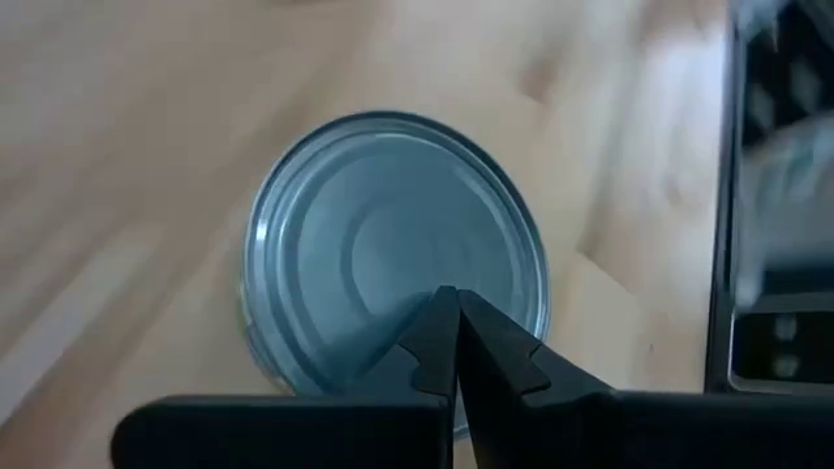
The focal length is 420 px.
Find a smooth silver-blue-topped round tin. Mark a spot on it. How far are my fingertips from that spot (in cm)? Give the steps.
Where the fingertips would meet: pixel (459, 312), depth ≈ 11.0 cm
Smooth silver-blue-topped round tin: pixel (388, 216), depth ≈ 12.1 cm
Ahead = object depth − fingertip depth = 12.1 − 11.0 = 1.1 cm
Right of the fingertips ≈ -1.9 cm
Down from the fingertips ≈ -2.5 cm
Straight-line distance = √(ahead² + right² + down²) = √(1.1² + (-1.9)² + (-2.5)²) = 3.3 cm
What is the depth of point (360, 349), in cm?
11.0
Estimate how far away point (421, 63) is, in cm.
15.4
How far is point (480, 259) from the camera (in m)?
0.127
